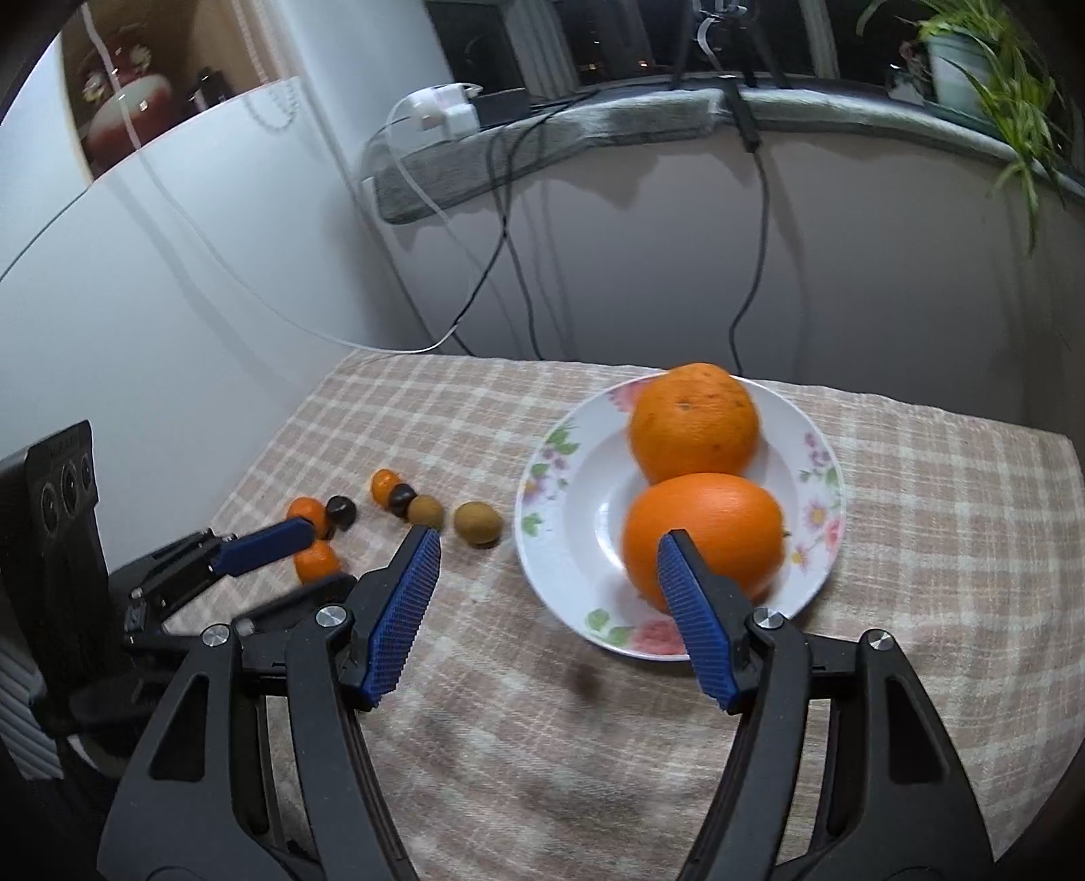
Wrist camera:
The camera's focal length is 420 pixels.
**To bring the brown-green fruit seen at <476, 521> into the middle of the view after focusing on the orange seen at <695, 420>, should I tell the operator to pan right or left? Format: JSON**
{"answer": "left"}

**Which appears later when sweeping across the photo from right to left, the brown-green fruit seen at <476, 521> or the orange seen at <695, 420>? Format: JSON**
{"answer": "the brown-green fruit"}

